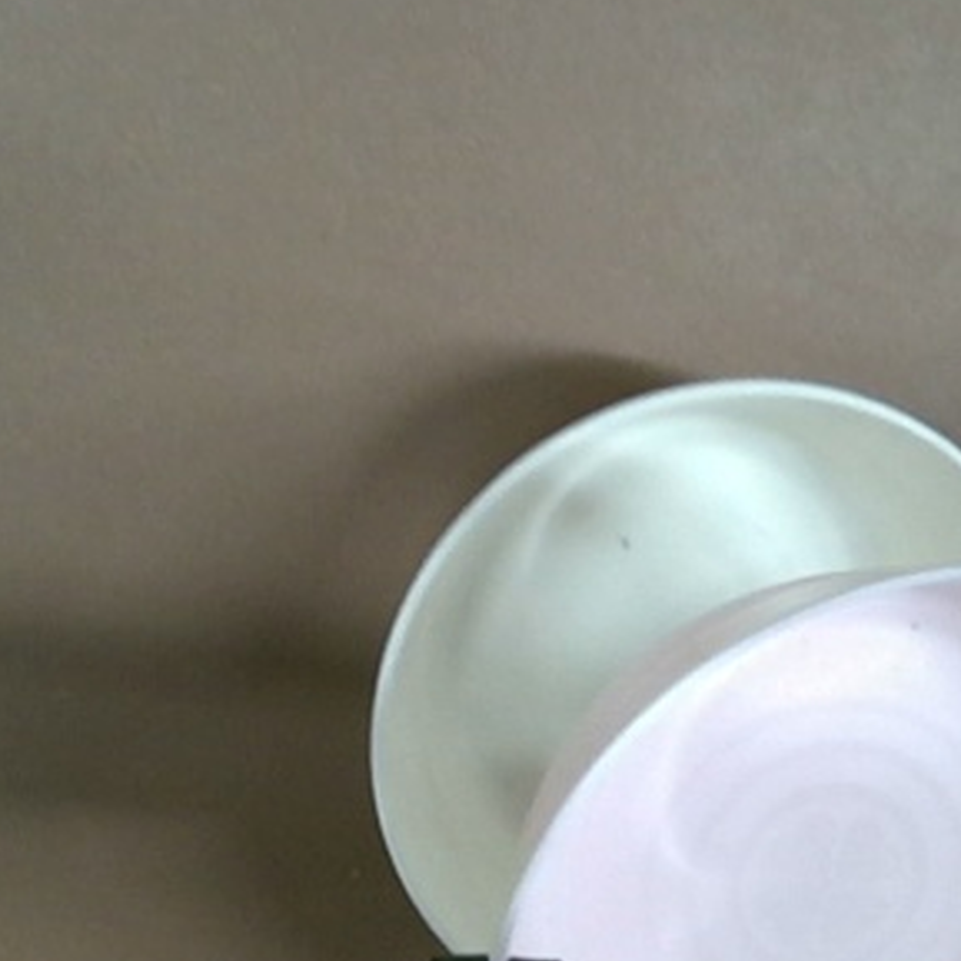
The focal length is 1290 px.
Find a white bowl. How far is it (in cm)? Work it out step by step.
Position in the image: (686, 500)
Edge pixels: (377, 796), (904, 413)
Apparent size = √((904 - 377)² + (796 - 413)²) = 651 px
Real size ≈ 11.1 cm
Distance from the camera = focal length · real size / apparent size = 1290 · 11.1 / 651 = 22.0 cm
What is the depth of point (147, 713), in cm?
23.9
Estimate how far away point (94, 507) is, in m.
0.23
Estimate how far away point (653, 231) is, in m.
0.23
